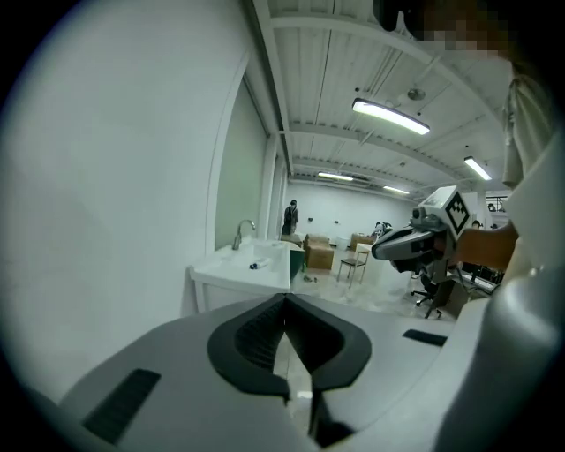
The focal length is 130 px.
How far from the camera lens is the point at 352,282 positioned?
2.421 metres

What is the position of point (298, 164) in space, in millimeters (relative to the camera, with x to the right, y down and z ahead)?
(527, -1972, 4005)

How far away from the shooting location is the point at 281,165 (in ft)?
10.898

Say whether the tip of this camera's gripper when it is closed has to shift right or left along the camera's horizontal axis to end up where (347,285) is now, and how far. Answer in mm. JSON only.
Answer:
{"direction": "right", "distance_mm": 1232}

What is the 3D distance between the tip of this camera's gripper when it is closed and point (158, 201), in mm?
587

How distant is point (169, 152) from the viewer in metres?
0.404

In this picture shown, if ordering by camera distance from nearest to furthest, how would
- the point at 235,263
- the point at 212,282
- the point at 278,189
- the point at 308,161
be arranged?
1. the point at 212,282
2. the point at 235,263
3. the point at 278,189
4. the point at 308,161

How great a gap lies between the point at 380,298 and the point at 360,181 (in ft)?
12.560

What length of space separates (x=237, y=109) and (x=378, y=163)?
4.153 m

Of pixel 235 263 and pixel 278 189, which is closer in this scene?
pixel 235 263

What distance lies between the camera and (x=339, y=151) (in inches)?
126.19

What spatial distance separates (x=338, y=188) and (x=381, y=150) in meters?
1.897

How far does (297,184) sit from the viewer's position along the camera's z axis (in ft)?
14.545

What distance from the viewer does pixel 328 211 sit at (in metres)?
4.459

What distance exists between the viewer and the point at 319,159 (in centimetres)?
393.0

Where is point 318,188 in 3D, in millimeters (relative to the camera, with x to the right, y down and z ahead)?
(1234, -1305, 4397)

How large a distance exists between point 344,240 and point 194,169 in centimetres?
476.9

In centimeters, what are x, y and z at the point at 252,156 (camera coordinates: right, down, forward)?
(-42.7, -98.7, 173.4)

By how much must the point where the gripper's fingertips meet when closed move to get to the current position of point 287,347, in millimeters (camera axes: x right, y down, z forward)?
(37, 1021, 832)

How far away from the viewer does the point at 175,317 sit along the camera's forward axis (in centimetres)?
47.6

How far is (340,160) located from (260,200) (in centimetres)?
299.6

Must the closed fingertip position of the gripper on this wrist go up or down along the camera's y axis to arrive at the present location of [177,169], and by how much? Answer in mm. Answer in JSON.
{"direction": "up", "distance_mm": 301}

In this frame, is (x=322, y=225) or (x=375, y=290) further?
(x=322, y=225)

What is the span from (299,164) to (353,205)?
2.334 meters

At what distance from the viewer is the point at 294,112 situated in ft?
6.678

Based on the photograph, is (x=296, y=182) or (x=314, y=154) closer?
(x=314, y=154)

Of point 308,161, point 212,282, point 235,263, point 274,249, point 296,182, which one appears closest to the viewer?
point 212,282
